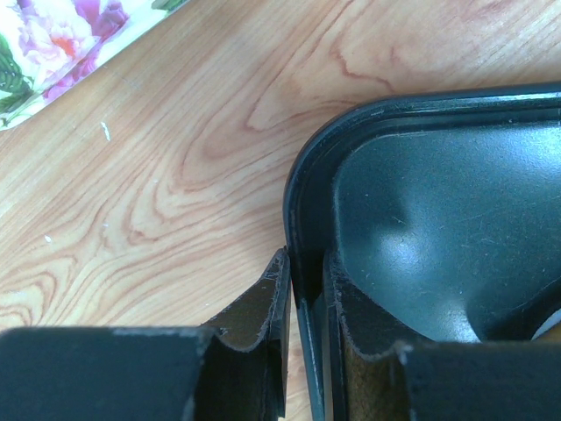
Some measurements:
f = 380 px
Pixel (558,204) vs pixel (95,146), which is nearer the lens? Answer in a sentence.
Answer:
Pixel (558,204) is in front.
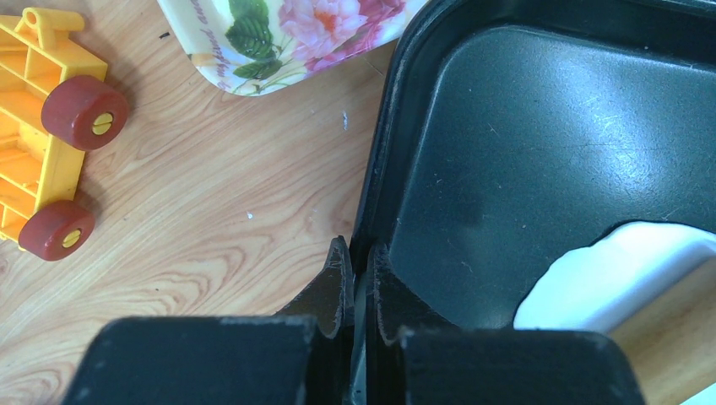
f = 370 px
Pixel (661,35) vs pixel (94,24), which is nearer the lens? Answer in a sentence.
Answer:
Pixel (661,35) is in front.
